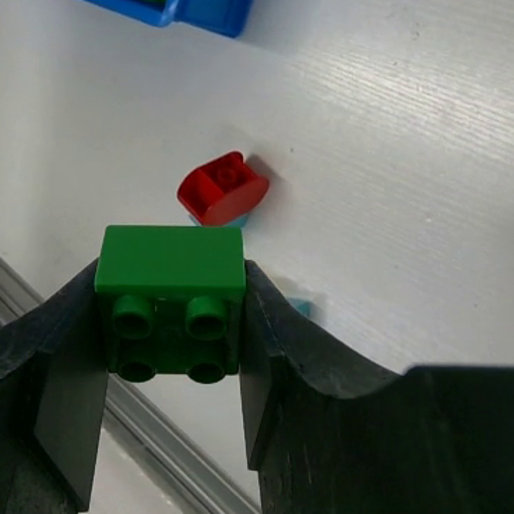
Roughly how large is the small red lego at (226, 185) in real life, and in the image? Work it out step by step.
Real size ≈ 5.5 cm
Edges: (194, 218), (247, 166)
Apparent size = √((247 − 194)² + (218 − 166)²) = 74 px
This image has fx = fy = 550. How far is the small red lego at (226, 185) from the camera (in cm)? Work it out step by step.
Depth = focal length × real size / apparent size = 550 × 5.5 / 74 = 40.9 cm
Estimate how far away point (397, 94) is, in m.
0.347
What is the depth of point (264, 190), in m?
0.414
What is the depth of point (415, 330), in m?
0.351
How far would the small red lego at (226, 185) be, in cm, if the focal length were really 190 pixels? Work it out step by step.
Depth = focal length × real size / apparent size = 190 × 5.5 / 74 = 14.1 cm
